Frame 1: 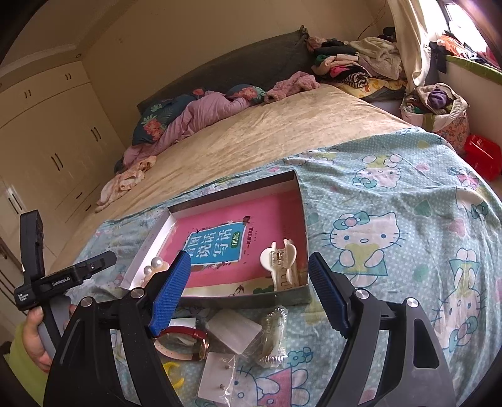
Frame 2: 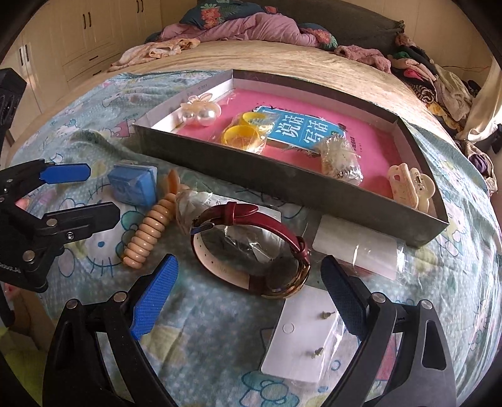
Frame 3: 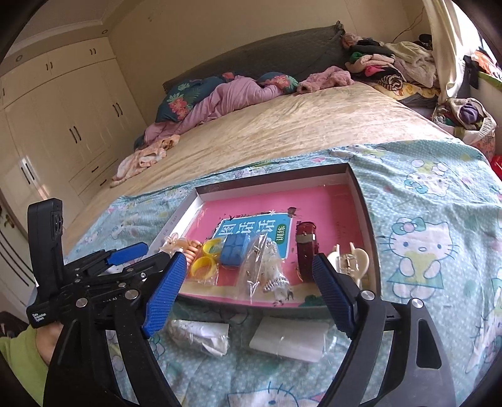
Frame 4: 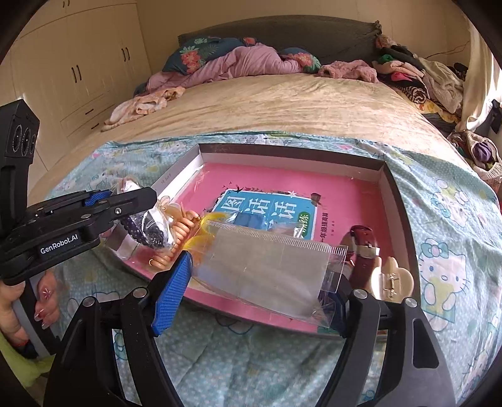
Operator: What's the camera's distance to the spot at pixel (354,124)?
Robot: 0.405 m.
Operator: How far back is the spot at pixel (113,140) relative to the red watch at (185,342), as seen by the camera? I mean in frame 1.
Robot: 2.089 m.
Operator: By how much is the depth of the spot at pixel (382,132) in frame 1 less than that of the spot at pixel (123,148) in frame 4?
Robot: 0.085 m.
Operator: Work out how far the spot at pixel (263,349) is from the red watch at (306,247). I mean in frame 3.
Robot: 0.102 m.
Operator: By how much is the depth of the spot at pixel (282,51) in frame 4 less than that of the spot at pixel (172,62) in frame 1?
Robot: 0.614 m.
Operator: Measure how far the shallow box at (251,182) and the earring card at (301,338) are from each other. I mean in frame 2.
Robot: 0.115 m.
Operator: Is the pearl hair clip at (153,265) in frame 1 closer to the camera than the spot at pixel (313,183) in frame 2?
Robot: No.
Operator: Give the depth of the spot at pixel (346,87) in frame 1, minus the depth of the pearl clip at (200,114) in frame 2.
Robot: 0.919 m.
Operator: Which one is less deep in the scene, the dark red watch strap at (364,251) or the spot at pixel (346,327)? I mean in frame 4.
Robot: The spot at pixel (346,327).
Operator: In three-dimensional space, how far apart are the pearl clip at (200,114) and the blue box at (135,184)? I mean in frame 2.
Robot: 0.118 m.
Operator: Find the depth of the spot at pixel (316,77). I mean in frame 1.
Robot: 1.459 m.
